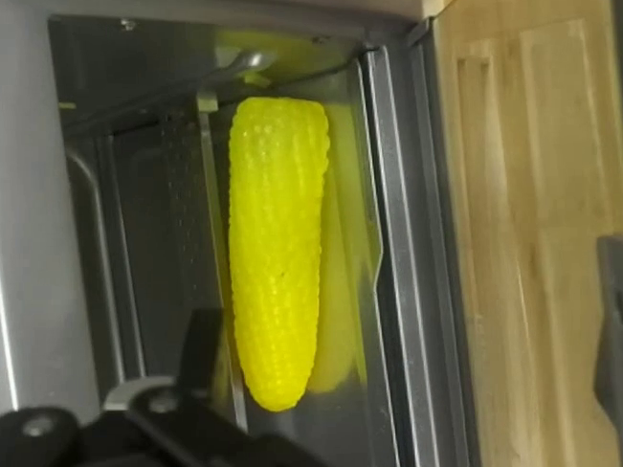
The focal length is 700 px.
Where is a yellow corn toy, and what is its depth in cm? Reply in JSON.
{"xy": [279, 127], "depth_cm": 32.5}
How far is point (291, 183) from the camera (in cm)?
33.0
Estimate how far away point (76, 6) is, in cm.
20.7
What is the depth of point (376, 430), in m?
0.334
